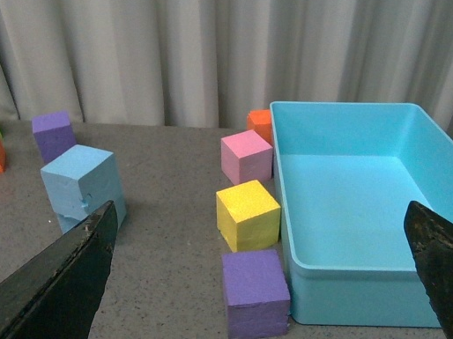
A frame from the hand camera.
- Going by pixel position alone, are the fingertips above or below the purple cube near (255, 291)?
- Above.
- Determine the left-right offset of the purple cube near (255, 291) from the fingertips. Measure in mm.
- Right: 19 millimeters.
